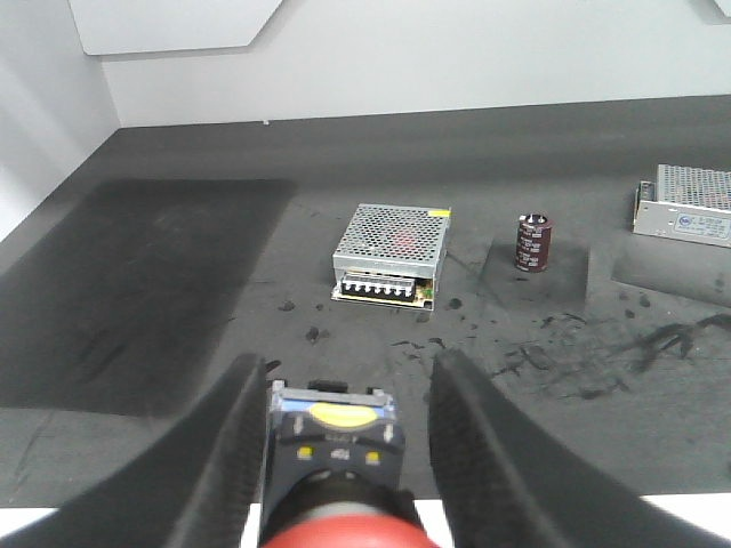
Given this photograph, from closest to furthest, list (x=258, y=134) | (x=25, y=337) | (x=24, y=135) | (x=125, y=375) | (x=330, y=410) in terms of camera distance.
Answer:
(x=330, y=410)
(x=125, y=375)
(x=25, y=337)
(x=24, y=135)
(x=258, y=134)

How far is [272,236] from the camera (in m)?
0.64

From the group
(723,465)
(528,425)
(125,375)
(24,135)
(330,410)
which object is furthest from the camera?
(24,135)

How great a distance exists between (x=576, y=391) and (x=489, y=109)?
2.070 ft

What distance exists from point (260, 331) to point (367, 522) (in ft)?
1.39

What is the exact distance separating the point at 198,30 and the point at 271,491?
2.915 ft

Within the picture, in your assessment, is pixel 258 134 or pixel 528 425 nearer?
pixel 528 425

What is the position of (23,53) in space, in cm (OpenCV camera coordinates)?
(-42.0, -25.3, 73.1)

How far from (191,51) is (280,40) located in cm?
14.5

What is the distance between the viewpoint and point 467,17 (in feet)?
2.87

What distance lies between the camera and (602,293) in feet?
1.68

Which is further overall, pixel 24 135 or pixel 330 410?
pixel 24 135

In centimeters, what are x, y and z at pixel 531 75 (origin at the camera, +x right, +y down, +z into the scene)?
(29.4, -28.3, 92.4)

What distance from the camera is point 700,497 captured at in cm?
31.6

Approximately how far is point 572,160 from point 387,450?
0.73m

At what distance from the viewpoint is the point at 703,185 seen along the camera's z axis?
1.948 feet

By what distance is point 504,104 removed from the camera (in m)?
0.95

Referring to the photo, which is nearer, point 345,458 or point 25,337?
point 345,458

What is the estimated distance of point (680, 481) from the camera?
35.2 cm

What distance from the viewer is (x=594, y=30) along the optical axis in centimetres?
88.3

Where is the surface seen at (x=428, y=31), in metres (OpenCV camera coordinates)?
(0.122, -0.342, 0.887)

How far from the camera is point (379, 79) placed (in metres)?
0.93

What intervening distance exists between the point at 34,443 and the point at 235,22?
0.67 metres
